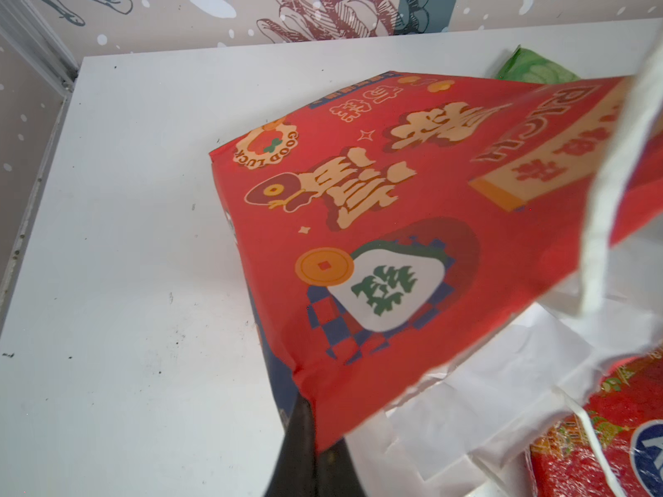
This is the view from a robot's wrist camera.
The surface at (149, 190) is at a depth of 34.6 cm.
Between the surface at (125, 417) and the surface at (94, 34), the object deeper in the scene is the surface at (94, 34).
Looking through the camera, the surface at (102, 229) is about 32.6 cm away.
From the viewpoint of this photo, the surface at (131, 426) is 26.5 cm away.
